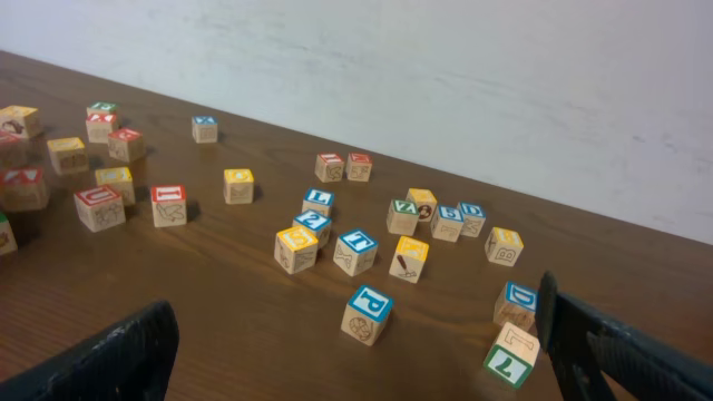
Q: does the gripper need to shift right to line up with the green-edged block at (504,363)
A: Yes.
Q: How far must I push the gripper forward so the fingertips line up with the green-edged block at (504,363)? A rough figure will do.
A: ~13 cm.
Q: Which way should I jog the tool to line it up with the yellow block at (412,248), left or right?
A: Right.
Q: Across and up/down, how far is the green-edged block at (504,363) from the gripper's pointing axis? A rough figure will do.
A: 12 cm right / 17 cm down.
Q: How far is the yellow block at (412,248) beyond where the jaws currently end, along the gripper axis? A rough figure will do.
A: ~24 cm.
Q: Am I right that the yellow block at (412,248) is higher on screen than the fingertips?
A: Yes.
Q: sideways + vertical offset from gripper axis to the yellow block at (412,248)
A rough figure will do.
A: 6 cm right / 12 cm down.
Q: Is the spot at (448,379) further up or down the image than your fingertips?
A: Down.
